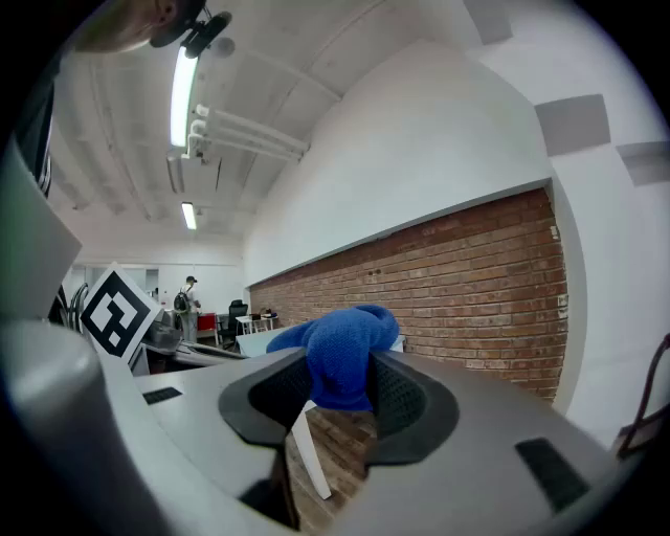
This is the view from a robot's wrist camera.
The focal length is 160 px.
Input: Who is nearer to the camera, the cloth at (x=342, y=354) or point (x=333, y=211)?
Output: the cloth at (x=342, y=354)
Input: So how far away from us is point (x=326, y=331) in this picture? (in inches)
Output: about 3.6 in
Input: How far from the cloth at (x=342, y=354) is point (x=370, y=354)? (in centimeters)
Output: about 1.8 cm
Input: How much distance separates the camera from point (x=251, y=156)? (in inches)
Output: about 76.9 in
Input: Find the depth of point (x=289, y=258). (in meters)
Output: about 1.892 m
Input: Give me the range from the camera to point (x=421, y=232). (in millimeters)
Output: about 895 mm
